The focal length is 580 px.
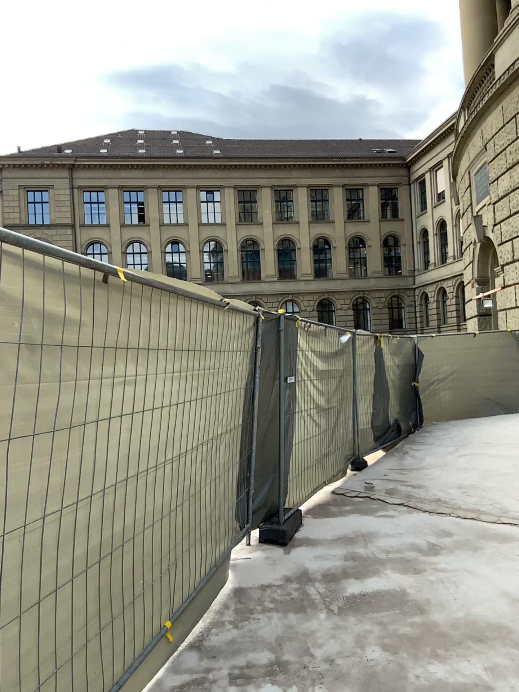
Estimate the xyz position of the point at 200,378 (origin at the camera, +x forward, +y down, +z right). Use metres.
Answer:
(3.57, 0.21, -0.37)

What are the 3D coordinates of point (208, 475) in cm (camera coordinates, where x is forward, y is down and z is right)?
(385, 88, -35)

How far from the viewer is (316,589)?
3.84 meters

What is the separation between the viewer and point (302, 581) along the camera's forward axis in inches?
157

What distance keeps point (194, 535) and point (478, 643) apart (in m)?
1.70

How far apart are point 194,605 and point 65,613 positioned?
1.54 meters

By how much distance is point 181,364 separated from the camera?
3.21 meters

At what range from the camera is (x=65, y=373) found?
2.10 m

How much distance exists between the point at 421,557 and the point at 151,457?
260cm

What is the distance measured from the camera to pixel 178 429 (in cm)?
322

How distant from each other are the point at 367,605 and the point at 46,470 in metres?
2.42

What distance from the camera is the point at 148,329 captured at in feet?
9.02

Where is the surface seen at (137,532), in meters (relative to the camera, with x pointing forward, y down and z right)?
(2.75, 0.90, -0.58)

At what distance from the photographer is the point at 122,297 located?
2484 millimetres

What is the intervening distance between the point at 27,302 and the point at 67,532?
34.2 inches

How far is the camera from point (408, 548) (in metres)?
4.62

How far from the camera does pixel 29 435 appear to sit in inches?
75.2
